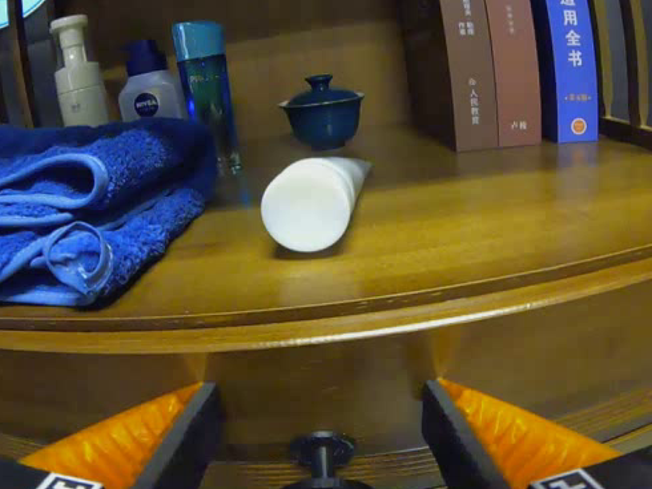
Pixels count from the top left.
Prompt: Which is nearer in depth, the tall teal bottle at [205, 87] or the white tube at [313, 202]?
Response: white tube

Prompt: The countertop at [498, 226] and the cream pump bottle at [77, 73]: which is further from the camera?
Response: cream pump bottle

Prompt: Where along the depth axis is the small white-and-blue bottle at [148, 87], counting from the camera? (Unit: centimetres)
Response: 34.1

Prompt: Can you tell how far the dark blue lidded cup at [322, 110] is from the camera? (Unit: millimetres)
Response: 342

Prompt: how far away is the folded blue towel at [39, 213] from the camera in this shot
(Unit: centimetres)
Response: 16.0

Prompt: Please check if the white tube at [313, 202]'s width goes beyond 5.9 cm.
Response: No

